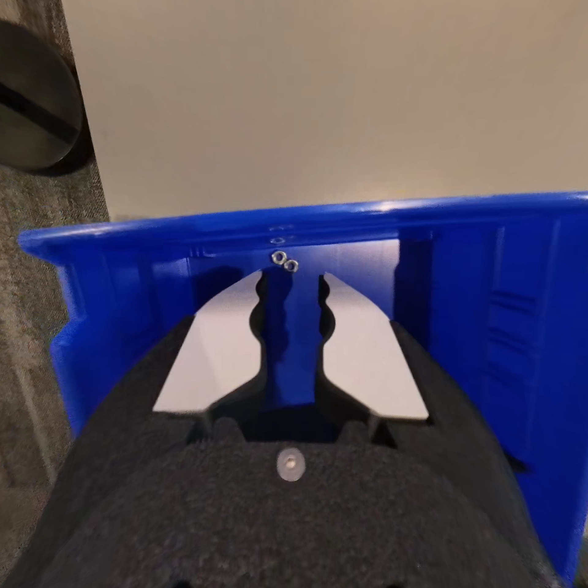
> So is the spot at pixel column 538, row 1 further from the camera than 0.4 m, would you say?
No.
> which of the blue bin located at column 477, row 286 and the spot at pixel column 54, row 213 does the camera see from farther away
spot at pixel column 54, row 213
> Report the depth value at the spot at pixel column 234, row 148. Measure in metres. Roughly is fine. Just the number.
0.17
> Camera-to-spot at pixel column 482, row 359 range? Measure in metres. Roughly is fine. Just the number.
0.16
